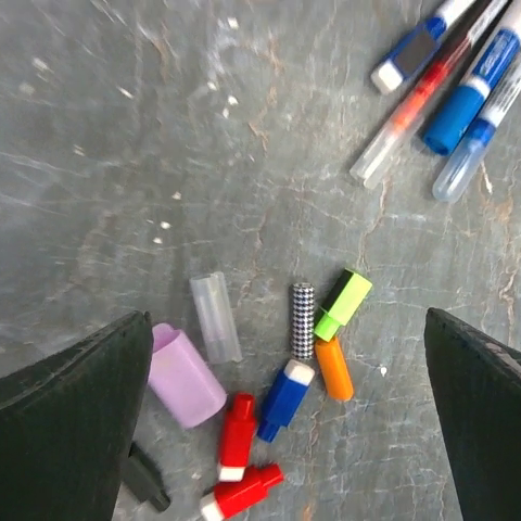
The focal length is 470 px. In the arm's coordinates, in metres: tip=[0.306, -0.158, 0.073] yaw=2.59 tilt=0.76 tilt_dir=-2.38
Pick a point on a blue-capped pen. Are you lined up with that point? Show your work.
Blue-capped pen: pixel (456, 174)
Where the gripper would land if lowered vertically: (251, 279)
Error right in the image ≈ 0.101 m
Error up in the image ≈ 0.048 m
Image right, in the arm's axes = (cos(yaw), sin(yaw)) = (cos(2.59), sin(2.59)) = (-0.852, 0.524)
Image up, in the arm's axes = (-sin(yaw), cos(yaw)) = (-0.524, -0.852)
Move = error right × image right + error up × image up = 0.101 × (-0.852, 0.524) + 0.048 × (-0.524, -0.852) = (-0.111, 0.012) m
New position = tip + move = (0.306, -0.158) + (-0.111, 0.012) = (0.195, -0.146) m
Distance to move = √((-0.111)² + 0.012²) = 0.112 m
Lined up (within 0.02 m)? 0.112 ≥ 0.02, so no
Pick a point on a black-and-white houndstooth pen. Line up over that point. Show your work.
Black-and-white houndstooth pen: pixel (303, 290)
Where the gripper would land if lowered vertically: (251, 279)
Error right in the image ≈ 0.023 m
Error up in the image ≈ -0.005 m
Image right, in the arm's axes = (cos(yaw), sin(yaw)) = (cos(2.59), sin(2.59)) = (-0.852, 0.524)
Image up, in the arm's axes = (-sin(yaw), cos(yaw)) = (-0.524, -0.852)
Move = error right × image right + error up × image up = 0.023 × (-0.852, 0.524) + (-0.005) × (-0.524, -0.852) = (-0.017, 0.016) m
New position = tip + move = (0.306, -0.158) + (-0.017, 0.016) = (0.289, -0.142) m
Distance to move = √((-0.017)² + 0.016²) = 0.023 m
Lined up before moving (within 0.02 m)? 0.023 ≥ 0.02, so no
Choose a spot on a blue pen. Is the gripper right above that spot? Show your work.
Blue pen: pixel (459, 111)
Where the gripper would land if lowered vertically: (251, 279)
Error right in the image ≈ 0.097 m
Error up in the image ≈ 0.076 m
Image right, in the arm's axes = (cos(yaw), sin(yaw)) = (cos(2.59), sin(2.59)) = (-0.852, 0.524)
Image up, in the arm's axes = (-sin(yaw), cos(yaw)) = (-0.524, -0.852)
Move = error right × image right + error up × image up = 0.097 × (-0.852, 0.524) + 0.076 × (-0.524, -0.852) = (-0.122, -0.014) m
New position = tip + move = (0.306, -0.158) + (-0.122, -0.014) = (0.184, -0.172) m
Distance to move = √((-0.122)² + (-0.014)²) = 0.123 m
Lined up (within 0.02 m)? 0.123 ≥ 0.02, so no
